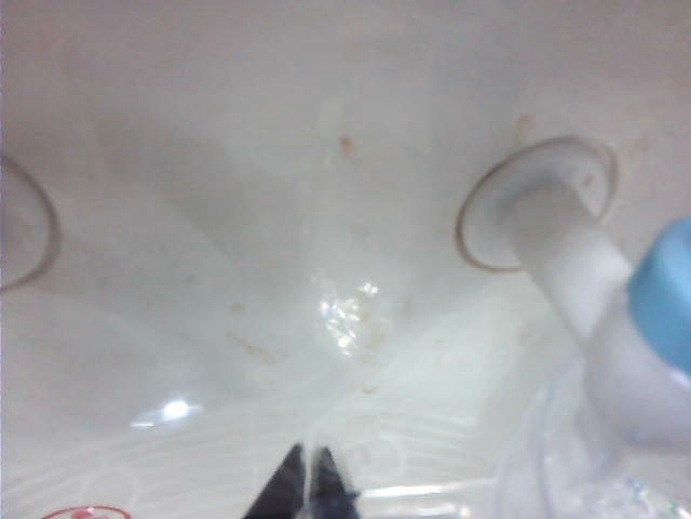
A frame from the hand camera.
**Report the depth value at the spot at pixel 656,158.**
About 9.9 cm.

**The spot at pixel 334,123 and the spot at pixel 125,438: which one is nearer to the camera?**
It looks like the spot at pixel 334,123 is nearer.

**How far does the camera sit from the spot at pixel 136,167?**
7.5 cm, roughly.

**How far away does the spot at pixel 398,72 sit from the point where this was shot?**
The spot at pixel 398,72 sits about 7.4 cm away.

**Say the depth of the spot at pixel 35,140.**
6.9 cm.

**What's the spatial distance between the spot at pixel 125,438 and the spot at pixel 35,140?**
Just about 8.2 cm.

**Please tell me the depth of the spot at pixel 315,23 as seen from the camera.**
Around 6.7 cm.

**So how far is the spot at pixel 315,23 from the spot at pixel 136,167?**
About 3.4 cm.

